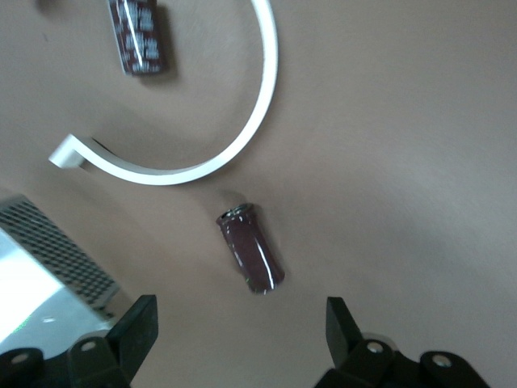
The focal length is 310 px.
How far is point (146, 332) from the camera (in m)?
0.139
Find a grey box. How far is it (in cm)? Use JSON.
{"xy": [49, 266], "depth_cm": 22.2}
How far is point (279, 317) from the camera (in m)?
0.261
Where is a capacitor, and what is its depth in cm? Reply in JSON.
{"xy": [250, 248], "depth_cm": 22.9}
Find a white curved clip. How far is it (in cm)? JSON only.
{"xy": [236, 145], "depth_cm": 21.2}
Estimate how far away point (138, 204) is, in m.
0.240
